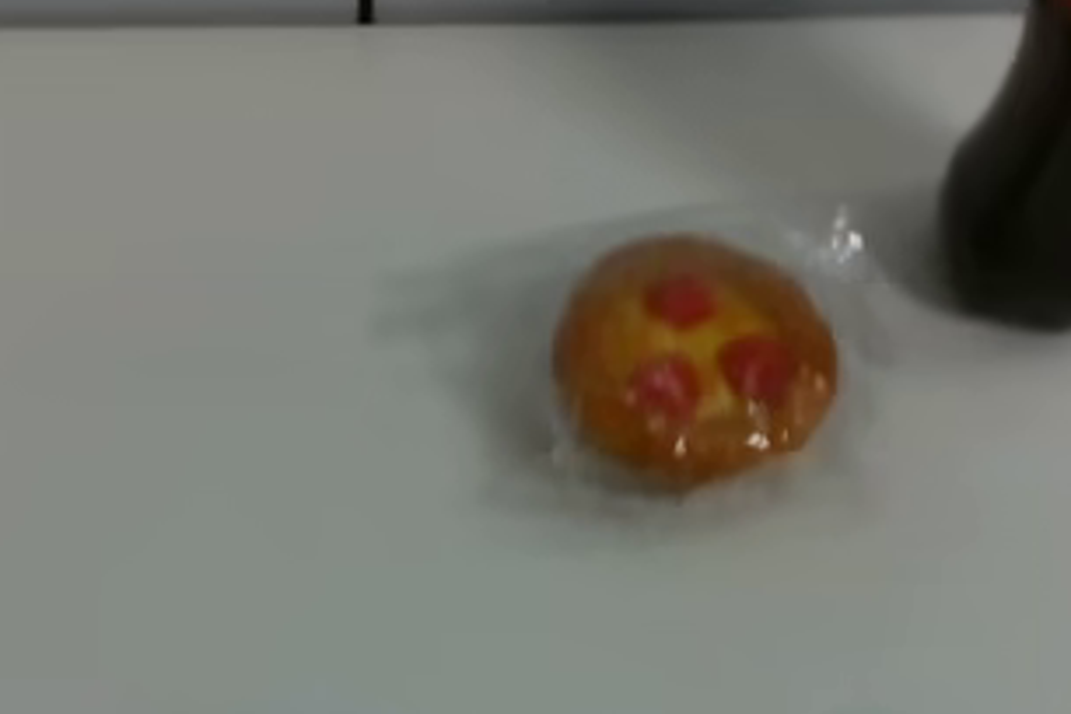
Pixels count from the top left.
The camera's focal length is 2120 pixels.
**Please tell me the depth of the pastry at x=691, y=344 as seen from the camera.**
Around 50.2 cm.

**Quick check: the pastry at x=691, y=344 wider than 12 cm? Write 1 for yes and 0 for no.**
0

